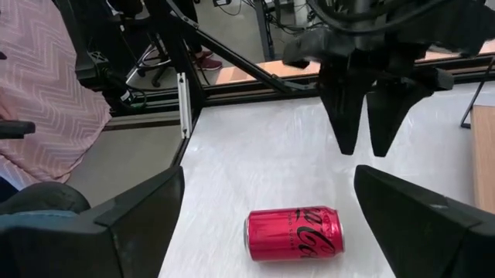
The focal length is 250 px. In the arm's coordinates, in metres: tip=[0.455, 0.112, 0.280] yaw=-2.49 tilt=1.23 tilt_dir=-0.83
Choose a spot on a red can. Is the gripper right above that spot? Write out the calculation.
Red can: at (289, 234)
Spot straight below the gripper: below the image
Error right in the image: about -0.008 m
Error up in the image: about 0.089 m
Image right, in the arm's axes = (cos(yaw), sin(yaw)) = (cos(-2.49), sin(-2.49)) = (-0.795, -0.606)
Image up, in the arm's axes = (-sin(yaw), cos(yaw)) = (0.606, -0.795)
Move = error right * image right + error up * image up = -0.008 * (-0.795, -0.606) + 0.089 * (0.606, -0.795) = (0.060, -0.066) m
Goal = tip + move = (0.455, 0.112) + (0.060, -0.066) = (0.515, 0.046) m
Length of the move = sqrt(0.060^2 + (-0.066)^2) = 0.089 m
Lined up (within 0.02 m)? 0.089 >= 0.02, so no
